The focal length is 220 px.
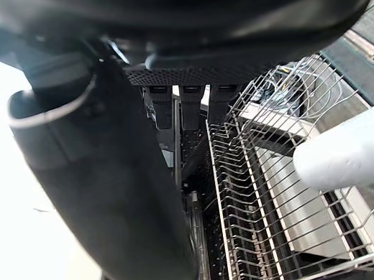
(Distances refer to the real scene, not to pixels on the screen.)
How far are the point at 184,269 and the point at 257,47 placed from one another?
0.08 metres

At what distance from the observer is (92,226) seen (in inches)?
2.49

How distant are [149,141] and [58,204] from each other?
3.2 cm

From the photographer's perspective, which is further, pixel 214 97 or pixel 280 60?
pixel 214 97

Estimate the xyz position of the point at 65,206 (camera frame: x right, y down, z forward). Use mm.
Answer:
(-35, 19, 59)

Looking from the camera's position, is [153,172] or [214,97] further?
[214,97]

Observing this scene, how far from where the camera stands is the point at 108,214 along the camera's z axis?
63 mm

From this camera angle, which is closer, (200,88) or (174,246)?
(174,246)

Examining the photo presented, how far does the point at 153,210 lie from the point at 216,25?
0.06m

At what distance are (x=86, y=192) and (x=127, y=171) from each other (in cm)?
1.3

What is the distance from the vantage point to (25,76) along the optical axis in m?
0.05

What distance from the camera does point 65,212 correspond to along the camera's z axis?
6.0cm

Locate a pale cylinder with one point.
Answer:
(351,156)

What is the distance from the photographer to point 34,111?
0.180ft

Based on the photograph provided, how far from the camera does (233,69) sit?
75mm

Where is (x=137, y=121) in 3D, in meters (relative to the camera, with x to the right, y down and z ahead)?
(-0.015, -0.006, 0.065)

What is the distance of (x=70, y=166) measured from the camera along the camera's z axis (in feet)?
0.18

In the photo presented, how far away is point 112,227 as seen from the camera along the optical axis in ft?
0.21
